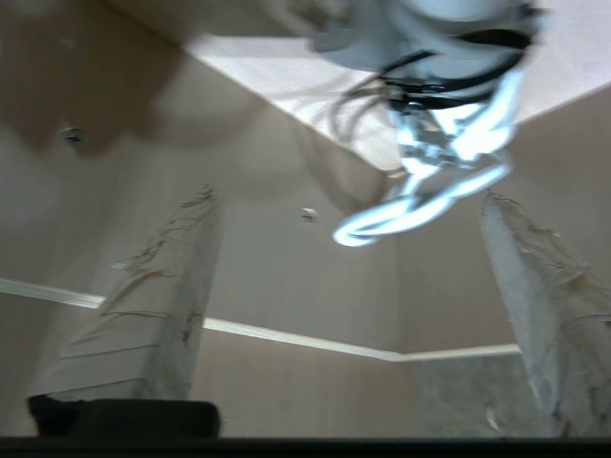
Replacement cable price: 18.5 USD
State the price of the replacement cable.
The replacement cable costs 18.5 USD.
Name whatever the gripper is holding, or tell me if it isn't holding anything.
Nothing; its fingers are empty.
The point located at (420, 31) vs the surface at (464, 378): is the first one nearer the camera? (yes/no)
yes
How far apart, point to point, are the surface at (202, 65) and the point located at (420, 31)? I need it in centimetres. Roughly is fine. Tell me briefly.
Somewhere around 10 centimeters.
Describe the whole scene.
Two tape-wrapped gripper fingers point up into the view in front of plain beige-grey panels with a pale strip running across them. A blurry pale object with dark cords and a bright white loop is at the top, and a dark shape lies along the bottom edge.
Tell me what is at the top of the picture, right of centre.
It is a blurry pale, rounded object with black cords around it and a bright white loop hanging below.
